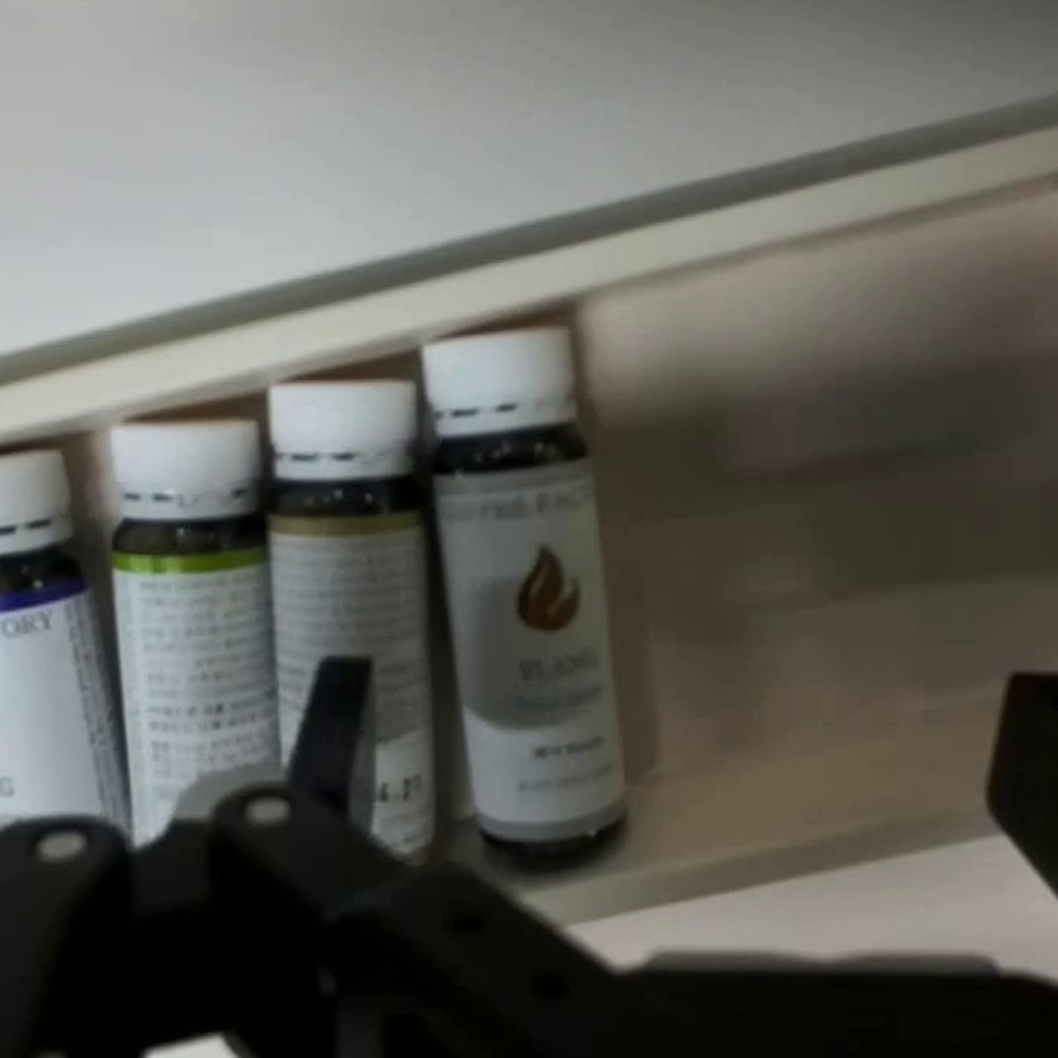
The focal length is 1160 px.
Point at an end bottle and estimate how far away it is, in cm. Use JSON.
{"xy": [539, 634], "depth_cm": 17.2}
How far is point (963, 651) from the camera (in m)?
0.192
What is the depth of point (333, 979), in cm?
9.7
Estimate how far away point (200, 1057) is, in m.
0.211
